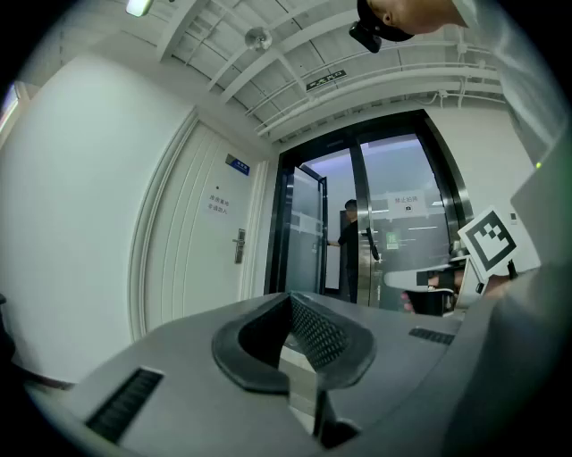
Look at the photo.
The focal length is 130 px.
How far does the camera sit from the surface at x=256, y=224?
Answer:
about 137.5 cm
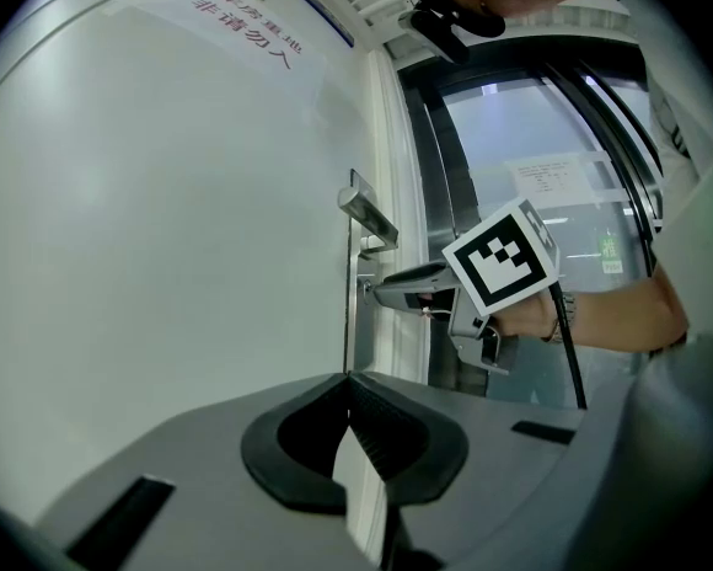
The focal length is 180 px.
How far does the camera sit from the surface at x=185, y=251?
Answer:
about 10.0 cm
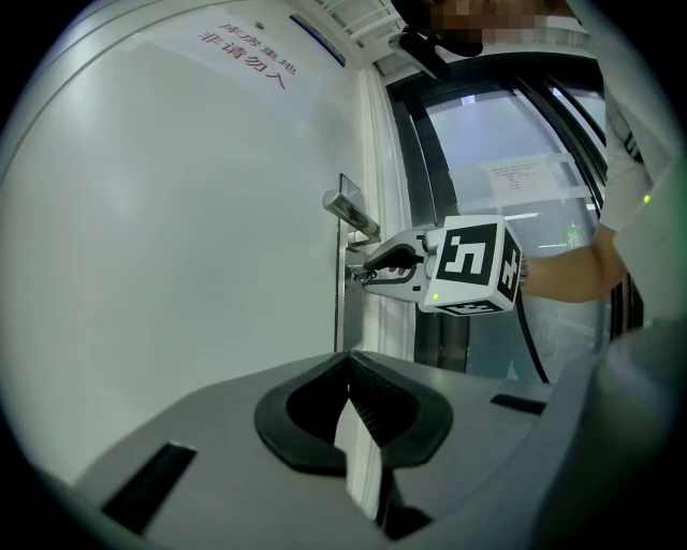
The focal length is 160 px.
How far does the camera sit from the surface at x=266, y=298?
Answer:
about 16.5 cm
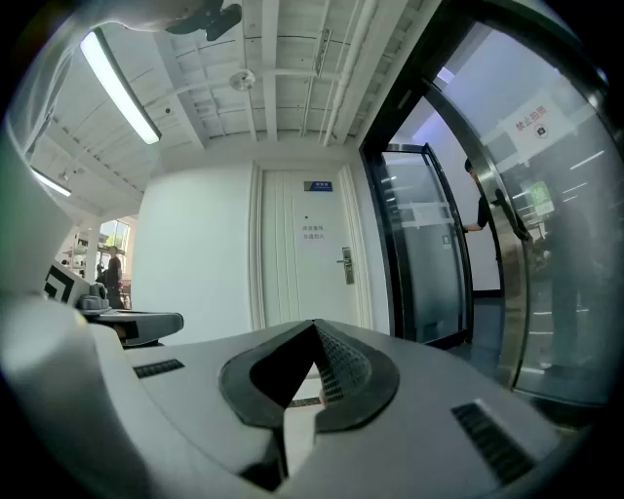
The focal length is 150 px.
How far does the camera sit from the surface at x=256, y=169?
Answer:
about 130.8 cm
